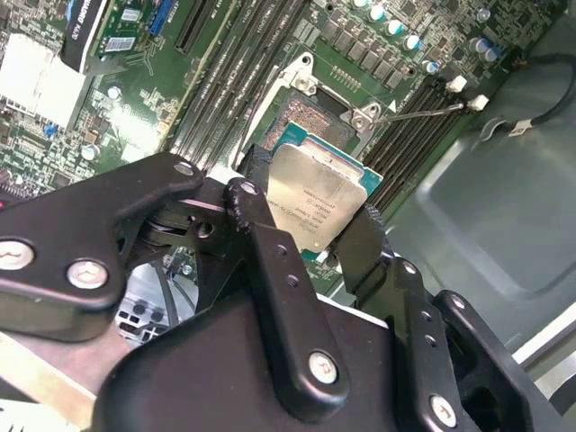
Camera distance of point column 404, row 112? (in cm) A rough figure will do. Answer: About 24 cm
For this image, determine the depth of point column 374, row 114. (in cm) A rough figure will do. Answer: About 24 cm
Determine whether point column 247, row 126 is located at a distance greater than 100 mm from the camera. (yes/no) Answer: Yes
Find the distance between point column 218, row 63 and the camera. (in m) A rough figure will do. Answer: About 0.23 m
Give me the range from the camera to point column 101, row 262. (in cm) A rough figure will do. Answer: About 6 cm
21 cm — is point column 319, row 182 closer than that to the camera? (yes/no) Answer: Yes
